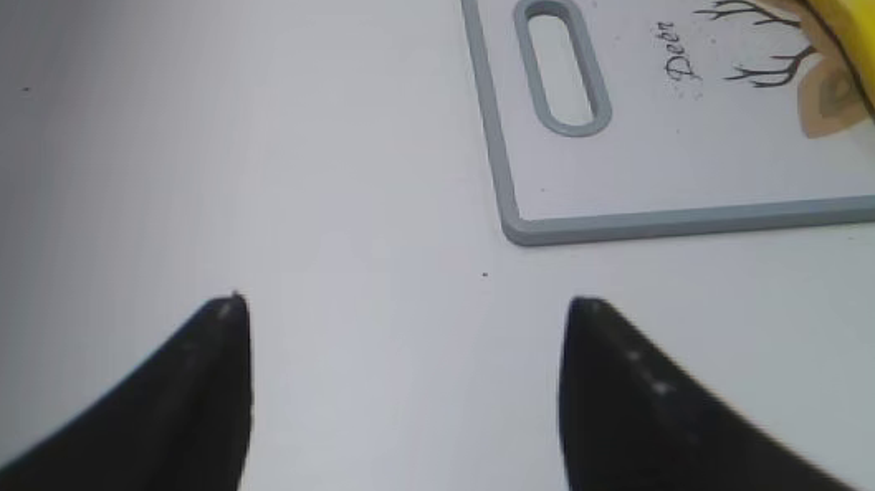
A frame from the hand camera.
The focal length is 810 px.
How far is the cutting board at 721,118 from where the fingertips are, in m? 0.355 meters
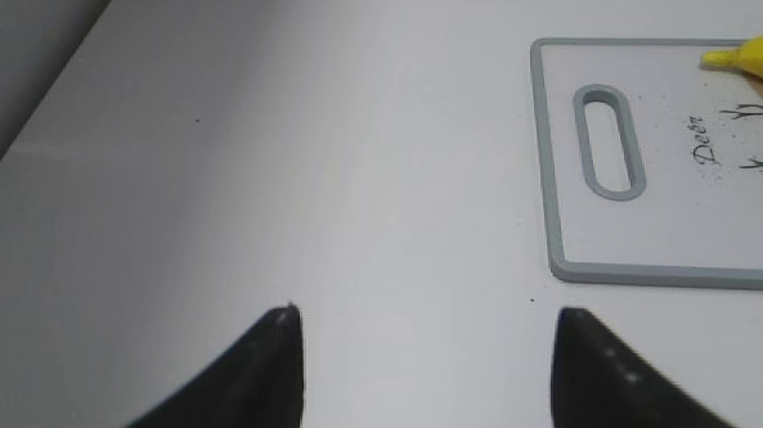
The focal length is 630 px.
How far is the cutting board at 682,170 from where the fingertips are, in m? 0.362 meters
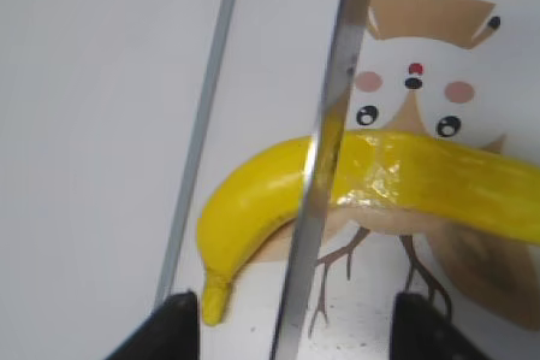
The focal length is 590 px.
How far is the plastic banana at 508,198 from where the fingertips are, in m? 0.151 meters
